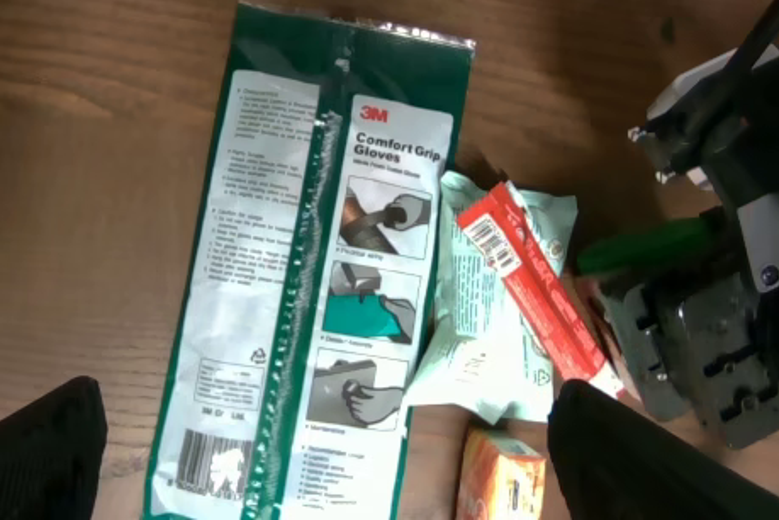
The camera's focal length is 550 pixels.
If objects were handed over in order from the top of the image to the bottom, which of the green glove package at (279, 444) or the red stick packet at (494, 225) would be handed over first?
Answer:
the red stick packet
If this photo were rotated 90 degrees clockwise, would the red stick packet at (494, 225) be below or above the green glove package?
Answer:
below
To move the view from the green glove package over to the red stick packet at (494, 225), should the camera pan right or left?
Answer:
right
